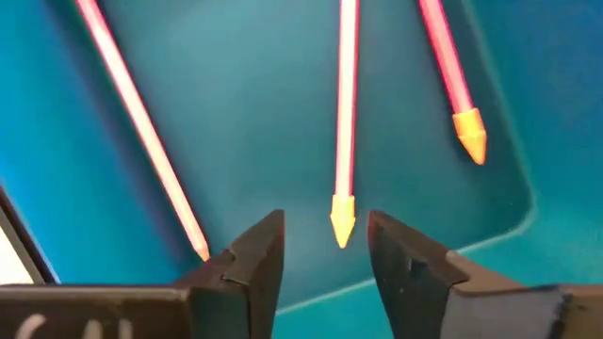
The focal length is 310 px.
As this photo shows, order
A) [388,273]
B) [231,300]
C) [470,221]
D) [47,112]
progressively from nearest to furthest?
[231,300] < [388,273] < [47,112] < [470,221]

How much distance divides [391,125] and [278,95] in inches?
2.19

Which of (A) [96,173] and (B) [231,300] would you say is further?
(A) [96,173]

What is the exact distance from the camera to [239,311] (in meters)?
0.051

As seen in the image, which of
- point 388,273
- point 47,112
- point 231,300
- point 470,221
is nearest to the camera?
point 231,300

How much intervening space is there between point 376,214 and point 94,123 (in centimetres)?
13.4

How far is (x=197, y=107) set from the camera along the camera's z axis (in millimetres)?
152

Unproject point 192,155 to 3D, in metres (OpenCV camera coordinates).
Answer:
(-0.057, -0.009, 0.157)

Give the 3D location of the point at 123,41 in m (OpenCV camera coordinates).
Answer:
(-0.090, -0.065, 0.151)

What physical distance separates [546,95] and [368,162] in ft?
0.238

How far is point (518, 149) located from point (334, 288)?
0.365ft

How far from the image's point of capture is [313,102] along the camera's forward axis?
14.5cm

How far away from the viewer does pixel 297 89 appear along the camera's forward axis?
145mm

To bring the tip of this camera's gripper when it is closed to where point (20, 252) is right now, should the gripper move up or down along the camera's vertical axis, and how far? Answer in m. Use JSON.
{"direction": "down", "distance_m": 0.025}

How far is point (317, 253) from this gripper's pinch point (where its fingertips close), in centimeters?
5.5

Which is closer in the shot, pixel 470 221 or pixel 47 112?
pixel 47 112

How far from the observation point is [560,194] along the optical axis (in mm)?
125

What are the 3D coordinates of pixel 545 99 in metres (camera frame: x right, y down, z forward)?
(0.090, -0.027, 0.113)

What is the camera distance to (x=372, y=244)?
0.325 ft

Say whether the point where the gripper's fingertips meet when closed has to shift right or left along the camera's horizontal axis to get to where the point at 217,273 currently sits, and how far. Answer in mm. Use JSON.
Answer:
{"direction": "left", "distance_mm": 28}

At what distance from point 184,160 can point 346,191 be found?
0.085 m

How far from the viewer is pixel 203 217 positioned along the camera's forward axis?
162 millimetres

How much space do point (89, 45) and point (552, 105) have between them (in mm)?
206

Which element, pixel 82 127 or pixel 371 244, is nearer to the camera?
pixel 371 244

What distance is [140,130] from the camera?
0.155 meters

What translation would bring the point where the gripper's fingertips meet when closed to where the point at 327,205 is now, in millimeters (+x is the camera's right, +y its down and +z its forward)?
(2, -2, 44)

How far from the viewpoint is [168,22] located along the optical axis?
5.78 inches
